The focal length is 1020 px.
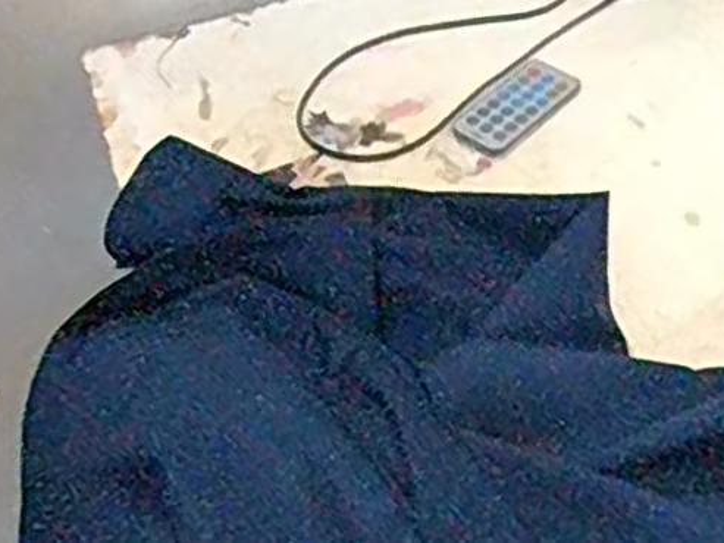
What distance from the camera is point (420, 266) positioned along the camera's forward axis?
492 millimetres

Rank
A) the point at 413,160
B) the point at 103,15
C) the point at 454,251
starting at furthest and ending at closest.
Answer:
the point at 103,15, the point at 413,160, the point at 454,251

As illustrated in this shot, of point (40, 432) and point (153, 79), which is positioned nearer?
point (40, 432)

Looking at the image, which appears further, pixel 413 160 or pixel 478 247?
pixel 413 160

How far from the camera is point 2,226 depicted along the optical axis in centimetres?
86.7

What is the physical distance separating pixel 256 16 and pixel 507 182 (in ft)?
0.761

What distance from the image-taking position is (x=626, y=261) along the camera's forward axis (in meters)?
0.540

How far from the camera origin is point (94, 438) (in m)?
0.434

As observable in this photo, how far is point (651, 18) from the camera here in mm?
677

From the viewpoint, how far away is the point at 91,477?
0.429 metres

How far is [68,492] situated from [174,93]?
12.56 inches

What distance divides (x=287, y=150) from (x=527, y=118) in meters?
0.148

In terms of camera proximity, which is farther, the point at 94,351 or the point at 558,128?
the point at 558,128

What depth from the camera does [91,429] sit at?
1.427 feet

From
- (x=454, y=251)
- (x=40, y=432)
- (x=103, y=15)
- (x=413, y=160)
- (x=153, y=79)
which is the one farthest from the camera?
(x=103, y=15)

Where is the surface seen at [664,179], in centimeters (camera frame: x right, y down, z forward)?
(17.5, -5.3, 58.5)

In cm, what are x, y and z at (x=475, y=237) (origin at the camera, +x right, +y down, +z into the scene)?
(5.7, -1.7, 51.0)

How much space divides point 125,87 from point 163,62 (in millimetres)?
34

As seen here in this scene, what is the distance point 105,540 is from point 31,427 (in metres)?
0.061

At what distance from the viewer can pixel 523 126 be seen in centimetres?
61.8

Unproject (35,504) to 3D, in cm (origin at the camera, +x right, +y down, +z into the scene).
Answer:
(-13.4, 9.6, 42.8)

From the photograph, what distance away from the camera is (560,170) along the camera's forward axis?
598mm

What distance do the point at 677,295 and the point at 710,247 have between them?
4.4 cm
